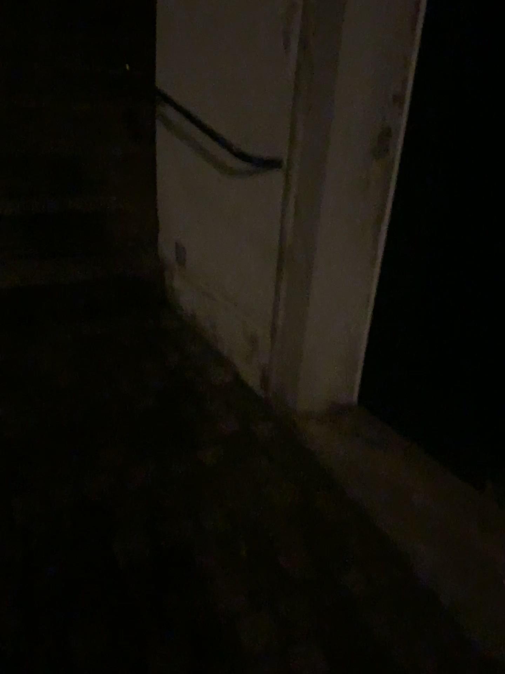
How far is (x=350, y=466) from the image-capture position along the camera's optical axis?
1577mm

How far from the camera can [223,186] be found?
6.23 feet

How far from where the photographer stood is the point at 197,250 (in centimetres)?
214

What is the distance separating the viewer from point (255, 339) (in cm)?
187

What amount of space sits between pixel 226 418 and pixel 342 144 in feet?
3.02

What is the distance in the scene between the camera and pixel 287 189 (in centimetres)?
158

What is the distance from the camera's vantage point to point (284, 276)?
1.67m

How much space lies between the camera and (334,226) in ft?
4.86

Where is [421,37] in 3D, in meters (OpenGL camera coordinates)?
(0.41, 0.71, -1.37)

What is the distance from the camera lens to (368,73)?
53.0 inches

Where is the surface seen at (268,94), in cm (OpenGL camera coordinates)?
(5, 66, -160)

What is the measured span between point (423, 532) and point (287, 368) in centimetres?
60

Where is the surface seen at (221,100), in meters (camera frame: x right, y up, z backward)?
(-0.10, 0.74, -1.83)

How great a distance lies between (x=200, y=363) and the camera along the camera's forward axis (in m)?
2.09
